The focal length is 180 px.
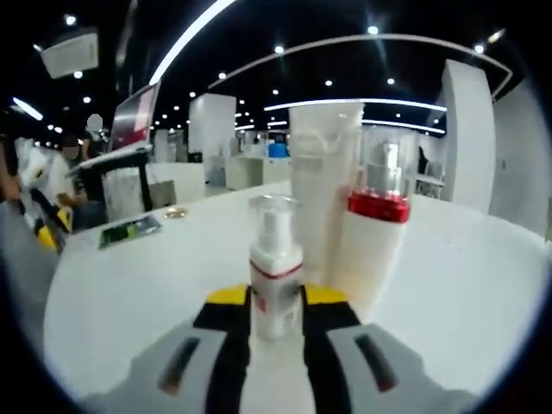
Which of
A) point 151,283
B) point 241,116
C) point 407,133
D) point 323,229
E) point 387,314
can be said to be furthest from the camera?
point 241,116

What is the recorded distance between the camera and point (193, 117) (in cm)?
411.8

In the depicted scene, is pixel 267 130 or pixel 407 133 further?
pixel 267 130

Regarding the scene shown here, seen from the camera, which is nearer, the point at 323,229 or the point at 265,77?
the point at 323,229

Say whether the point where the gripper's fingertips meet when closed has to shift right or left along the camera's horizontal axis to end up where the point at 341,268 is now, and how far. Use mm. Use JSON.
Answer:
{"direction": "right", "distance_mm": 27}

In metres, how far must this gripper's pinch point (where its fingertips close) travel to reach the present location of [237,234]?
0.212

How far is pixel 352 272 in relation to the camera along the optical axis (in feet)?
0.303

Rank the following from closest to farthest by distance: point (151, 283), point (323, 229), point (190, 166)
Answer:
point (323, 229), point (151, 283), point (190, 166)

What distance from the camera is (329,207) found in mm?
110

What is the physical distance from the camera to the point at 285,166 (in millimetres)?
2744

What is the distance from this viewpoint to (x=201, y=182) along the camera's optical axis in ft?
6.358

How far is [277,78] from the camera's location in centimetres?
359.1

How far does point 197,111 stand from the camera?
3.986 m

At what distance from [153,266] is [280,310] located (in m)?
0.207

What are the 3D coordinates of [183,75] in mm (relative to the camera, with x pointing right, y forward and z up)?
(-2086, 2854, 2915)

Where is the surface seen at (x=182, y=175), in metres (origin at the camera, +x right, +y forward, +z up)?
(-1.039, 1.787, 0.331)

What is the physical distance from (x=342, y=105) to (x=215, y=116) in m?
4.827

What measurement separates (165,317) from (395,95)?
209.20 inches

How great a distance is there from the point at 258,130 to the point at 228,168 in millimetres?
2326

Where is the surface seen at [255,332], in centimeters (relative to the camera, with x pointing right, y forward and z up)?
(-1.8, 12.9, -11.1)

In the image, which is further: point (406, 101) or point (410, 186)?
point (406, 101)

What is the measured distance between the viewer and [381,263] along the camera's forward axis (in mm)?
83

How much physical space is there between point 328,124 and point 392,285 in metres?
0.205

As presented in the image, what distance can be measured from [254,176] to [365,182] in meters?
3.826

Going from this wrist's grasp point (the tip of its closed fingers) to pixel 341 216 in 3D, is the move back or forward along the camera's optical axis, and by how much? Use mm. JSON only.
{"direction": "back", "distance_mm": 21}

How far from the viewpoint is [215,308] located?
7.7cm

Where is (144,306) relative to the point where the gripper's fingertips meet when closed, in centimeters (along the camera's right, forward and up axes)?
(-15.6, 0.7, -5.6)
